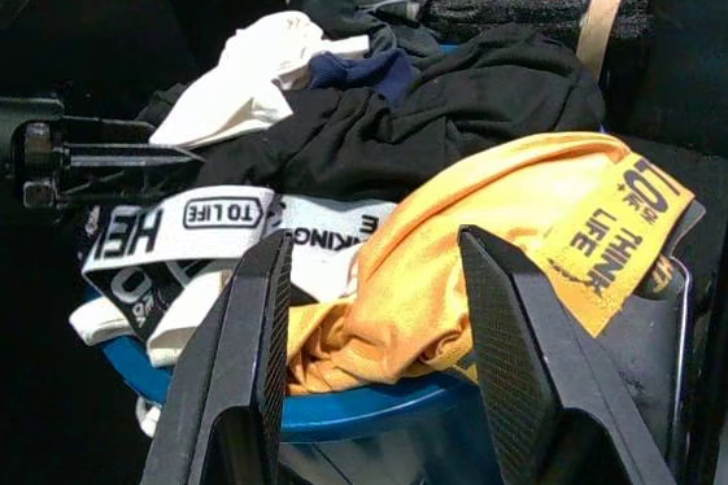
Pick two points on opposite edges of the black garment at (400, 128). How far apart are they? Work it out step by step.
True size ~ 20.8 cm
Endpoints: (219, 184), (585, 72)
Size in pixels = sqrt((585 - 219)**2 + (184 - 72)**2) = 383 px
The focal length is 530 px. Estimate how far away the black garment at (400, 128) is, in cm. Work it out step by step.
Distance from the camera = focal length * true size / size in pixels = 530 * 20.8 / 383 = 28.8 cm
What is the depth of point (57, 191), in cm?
22.9
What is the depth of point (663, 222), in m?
0.211
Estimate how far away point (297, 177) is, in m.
0.244
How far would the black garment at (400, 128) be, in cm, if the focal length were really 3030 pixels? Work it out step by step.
Distance from the camera = focal length * true size / size in pixels = 3030 * 20.8 / 383 = 164.6 cm
